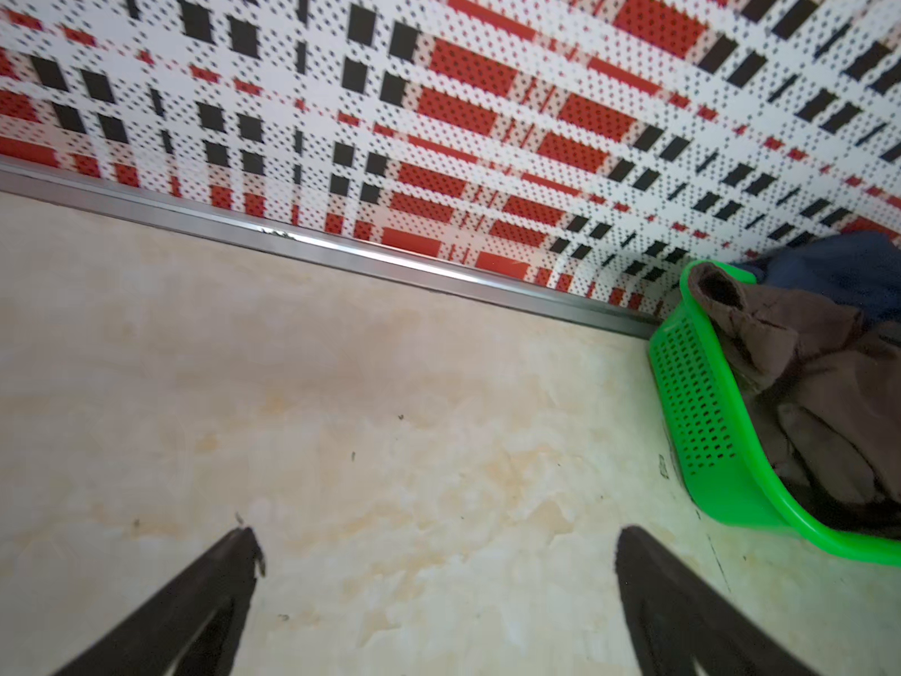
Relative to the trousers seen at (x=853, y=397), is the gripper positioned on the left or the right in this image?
left
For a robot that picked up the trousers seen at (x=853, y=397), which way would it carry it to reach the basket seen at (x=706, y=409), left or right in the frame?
left
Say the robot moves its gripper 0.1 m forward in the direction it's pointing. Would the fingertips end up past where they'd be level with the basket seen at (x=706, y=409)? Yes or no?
no
